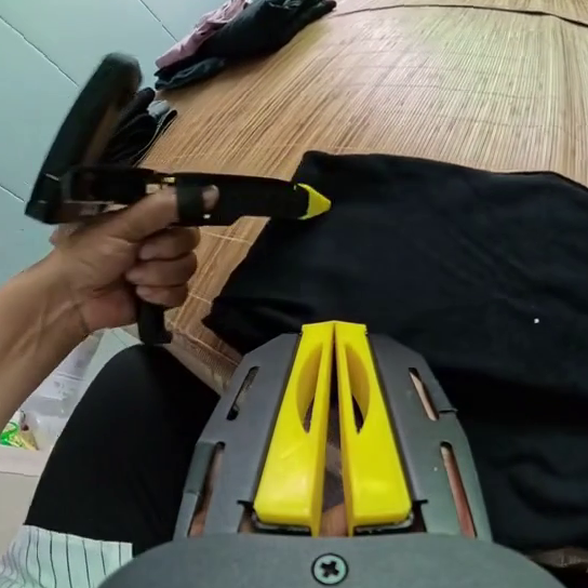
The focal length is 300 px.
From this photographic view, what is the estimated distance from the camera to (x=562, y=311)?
0.173 meters

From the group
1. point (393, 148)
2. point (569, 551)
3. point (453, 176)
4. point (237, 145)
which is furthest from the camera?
point (237, 145)

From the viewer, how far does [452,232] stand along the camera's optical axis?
24.9 cm

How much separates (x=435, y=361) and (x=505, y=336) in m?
0.058

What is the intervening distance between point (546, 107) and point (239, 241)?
478mm

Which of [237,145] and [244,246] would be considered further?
[237,145]

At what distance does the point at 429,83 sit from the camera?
0.411 m

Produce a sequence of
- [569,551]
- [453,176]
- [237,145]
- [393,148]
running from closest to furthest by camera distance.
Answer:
[569,551]
[453,176]
[393,148]
[237,145]

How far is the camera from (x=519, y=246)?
0.211 metres

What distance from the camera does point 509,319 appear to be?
19.1 cm

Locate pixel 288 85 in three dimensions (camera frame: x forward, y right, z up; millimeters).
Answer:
(607, -25, 469)

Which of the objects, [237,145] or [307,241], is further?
[237,145]

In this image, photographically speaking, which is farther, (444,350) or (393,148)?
(393,148)

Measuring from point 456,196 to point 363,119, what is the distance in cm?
24.8

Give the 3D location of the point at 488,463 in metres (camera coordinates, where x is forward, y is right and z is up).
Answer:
(0.153, 0.129, -0.110)

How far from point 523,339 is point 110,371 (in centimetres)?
55.8

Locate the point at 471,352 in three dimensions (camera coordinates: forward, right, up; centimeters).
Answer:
(19.4, 13.0, -4.0)

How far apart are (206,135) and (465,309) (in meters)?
0.687

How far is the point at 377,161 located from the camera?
1.040 ft

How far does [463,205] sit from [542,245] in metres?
0.083

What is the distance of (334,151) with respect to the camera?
0.414 m

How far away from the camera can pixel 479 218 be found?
241mm

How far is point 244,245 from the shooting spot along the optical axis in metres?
0.402
